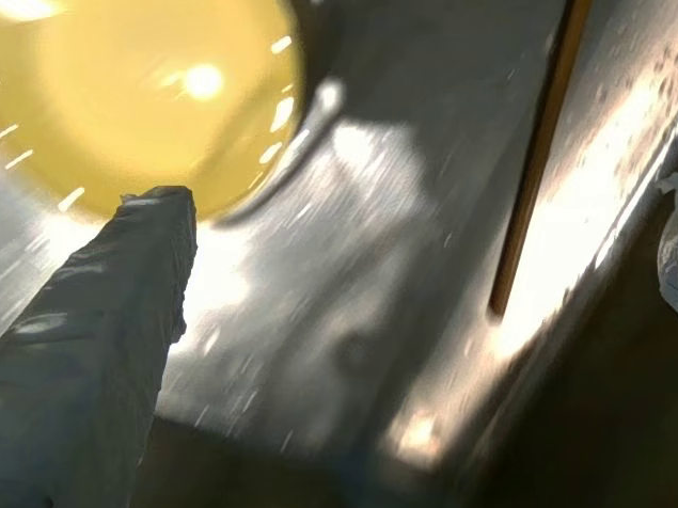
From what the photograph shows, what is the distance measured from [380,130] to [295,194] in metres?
0.048

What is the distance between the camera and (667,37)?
0.294m

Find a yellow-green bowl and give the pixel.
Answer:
[129, 51]

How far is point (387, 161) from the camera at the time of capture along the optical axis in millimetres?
314

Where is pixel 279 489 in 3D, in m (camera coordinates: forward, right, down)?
(0.344, -0.029, 0.117)

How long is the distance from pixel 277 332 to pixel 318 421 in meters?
0.053

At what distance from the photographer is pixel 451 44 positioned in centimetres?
29.8

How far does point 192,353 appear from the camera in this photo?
1.130 feet

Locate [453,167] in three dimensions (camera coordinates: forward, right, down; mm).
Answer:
(315, 53, -40)

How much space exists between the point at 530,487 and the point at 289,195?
189mm

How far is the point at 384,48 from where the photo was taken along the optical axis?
0.298 metres

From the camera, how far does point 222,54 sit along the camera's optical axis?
10.68 inches

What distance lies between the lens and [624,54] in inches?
11.70

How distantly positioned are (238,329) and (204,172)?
0.293ft

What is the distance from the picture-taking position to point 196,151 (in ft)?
0.930
